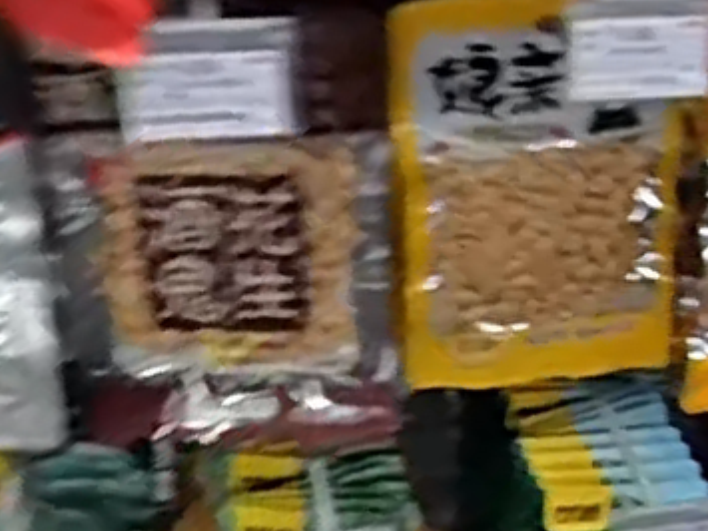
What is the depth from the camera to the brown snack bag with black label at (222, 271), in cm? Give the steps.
Opposite edges: (64, 283), (397, 283)
Actual size across the line of sight: about 17.3 cm
Apparent size = 397 - 64 = 333 px
Focal length: about 1260 px
Depth = focal length * actual size / apparent size = 1260 * 17.3 / 333 = 65.5 cm
